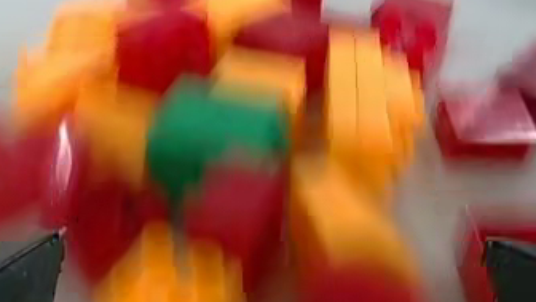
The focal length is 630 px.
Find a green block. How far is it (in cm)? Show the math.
Pixel: (197, 128)
Edge pixels: (148, 154), (268, 102)
Size in pixels = √((268 − 148)² + (154 − 102)²) = 131 px
Actual size ≈ 4.2 cm
Distance = focal length × actual size / size in pixels = 630 × 4.2 / 131 = 20.2 cm
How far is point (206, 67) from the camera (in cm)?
23.5
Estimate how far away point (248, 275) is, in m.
0.172
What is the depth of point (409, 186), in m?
0.223
